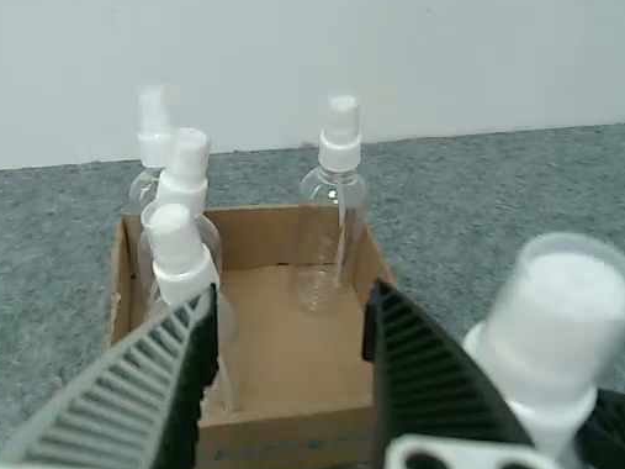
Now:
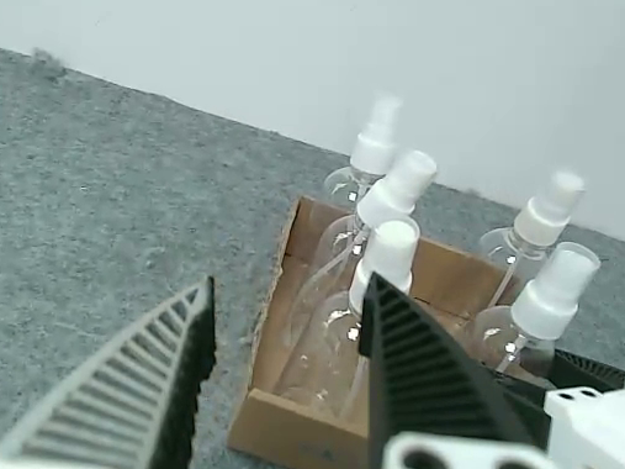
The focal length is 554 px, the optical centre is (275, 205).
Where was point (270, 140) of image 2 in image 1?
[93, 170]
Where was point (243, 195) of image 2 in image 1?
[77, 236]
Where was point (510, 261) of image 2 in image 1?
[332, 195]
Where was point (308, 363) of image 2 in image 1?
hidden
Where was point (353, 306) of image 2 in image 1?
[169, 303]
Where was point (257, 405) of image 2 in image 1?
hidden
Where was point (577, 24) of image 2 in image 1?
out of view
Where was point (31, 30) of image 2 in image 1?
out of view
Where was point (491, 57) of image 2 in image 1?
[264, 15]
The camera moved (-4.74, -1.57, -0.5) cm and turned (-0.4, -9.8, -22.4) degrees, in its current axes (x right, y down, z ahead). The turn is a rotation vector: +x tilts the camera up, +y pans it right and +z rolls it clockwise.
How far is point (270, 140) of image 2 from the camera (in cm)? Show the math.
Same point in image 1: (93, 170)
Lens distortion: small
Corrected for the turn = (93, 170) rotated by (0.4, 9.8, 22.4) degrees = (217, 121)
Parallax in x = 217 - 270 = -53 px
Pixels from centre = 217 - 275 = -58 px
Depth = (focal length * move right - pixels from centre * move ahead) / parallax = (554 * (-4.74) - (-58) * (-0.5)) / (-53) = (-2625.96 - 29) / (-53) = -2654.96 / (-53) = 50.1 cm
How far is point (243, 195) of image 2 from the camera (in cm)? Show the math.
Same point in image 1: (77, 236)
Lens distortion: small
Corrected for the turn = (77, 236) rotated by (0.4, 9.8, 22.4) degrees = (180, 174)
Parallax in x = 180 - 243 = -63 px
Pixels from centre = 180 - 275 = -95 px
Depth = (focal length * move right - pixels from centre * move ahead) / parallax = (554 * (-4.74) - (-95) * (-0.5)) / (-63) = (-2625.96 - 47.5) / (-63) = -2673.46 / (-63) = 42.4 cm
